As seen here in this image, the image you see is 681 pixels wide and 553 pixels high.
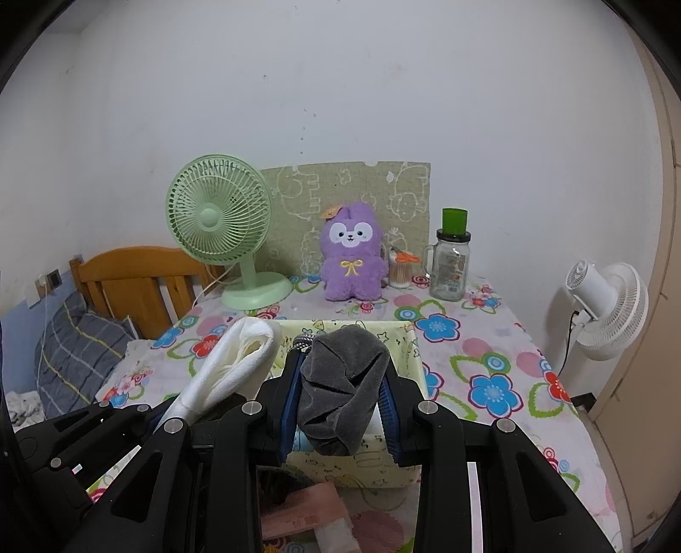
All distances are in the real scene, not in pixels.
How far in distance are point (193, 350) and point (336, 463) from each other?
35.1 cm

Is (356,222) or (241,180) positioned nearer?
(241,180)

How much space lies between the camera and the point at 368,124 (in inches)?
20.05

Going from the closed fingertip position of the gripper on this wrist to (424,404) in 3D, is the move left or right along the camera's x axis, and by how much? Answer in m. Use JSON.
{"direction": "right", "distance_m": 0.027}

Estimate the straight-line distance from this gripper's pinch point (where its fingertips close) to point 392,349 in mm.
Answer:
180

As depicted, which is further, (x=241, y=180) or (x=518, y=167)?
(x=518, y=167)

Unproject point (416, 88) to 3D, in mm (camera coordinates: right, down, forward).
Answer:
(181, -469, 451)

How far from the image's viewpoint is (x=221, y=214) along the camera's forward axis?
16.05 inches

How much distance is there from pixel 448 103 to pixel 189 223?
0.62m

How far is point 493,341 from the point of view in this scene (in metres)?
0.38

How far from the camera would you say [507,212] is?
547 mm

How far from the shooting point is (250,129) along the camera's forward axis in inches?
21.01

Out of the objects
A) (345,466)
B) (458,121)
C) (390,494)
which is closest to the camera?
(345,466)

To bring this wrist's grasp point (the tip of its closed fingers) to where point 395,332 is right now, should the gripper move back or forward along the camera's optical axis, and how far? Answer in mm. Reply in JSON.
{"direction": "forward", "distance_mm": 156}

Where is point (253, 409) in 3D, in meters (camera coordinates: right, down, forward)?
(-0.028, 0.038, 0.075)

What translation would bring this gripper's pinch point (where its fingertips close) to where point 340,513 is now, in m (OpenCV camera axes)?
(0.000, 0.142, 0.026)

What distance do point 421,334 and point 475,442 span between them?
1.229 ft

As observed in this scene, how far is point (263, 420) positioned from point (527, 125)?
2.543 ft

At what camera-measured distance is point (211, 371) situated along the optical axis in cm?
9.7

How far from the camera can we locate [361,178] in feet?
1.87

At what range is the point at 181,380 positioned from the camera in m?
0.34

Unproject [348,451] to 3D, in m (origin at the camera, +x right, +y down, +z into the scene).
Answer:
(0.004, 0.067, 0.095)

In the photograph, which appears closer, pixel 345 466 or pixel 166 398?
pixel 345 466

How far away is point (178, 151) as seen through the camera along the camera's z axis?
56.4cm

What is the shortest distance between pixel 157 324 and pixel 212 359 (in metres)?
0.95

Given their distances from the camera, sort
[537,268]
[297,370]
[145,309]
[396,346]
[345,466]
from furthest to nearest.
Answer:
1. [145,309]
2. [537,268]
3. [396,346]
4. [345,466]
5. [297,370]

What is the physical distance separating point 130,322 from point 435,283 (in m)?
1.07
